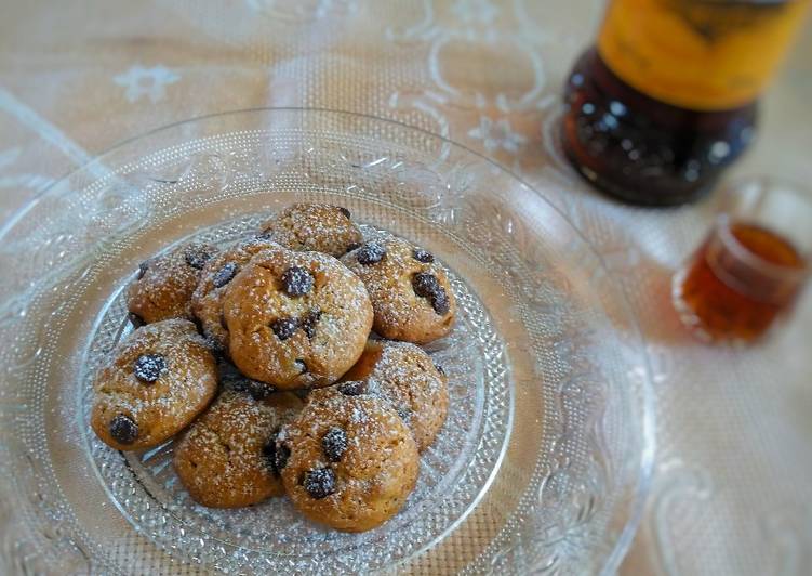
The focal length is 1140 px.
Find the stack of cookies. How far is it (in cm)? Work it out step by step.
Location: (285, 366)
Edges: (94, 385), (428, 356)
Span in the image = √((428 − 94)² + (385 − 356)²) = 335 px
Actual span ≈ 12.2 cm
Depth = focal length × actual span / span in the image = 1140 × 12.2 / 335 = 41.5 cm
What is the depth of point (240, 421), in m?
0.410
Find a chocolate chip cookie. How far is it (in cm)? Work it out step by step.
Location: (296, 318)
Edges: (223, 310), (371, 325)
Span in the image = √((371 − 223)² + (325 − 310)²) = 149 px
Actual span ≈ 5.4 cm
Depth = focal length × actual span / span in the image = 1140 × 5.4 / 149 = 41.3 cm
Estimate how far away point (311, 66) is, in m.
0.584
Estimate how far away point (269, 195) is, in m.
0.490
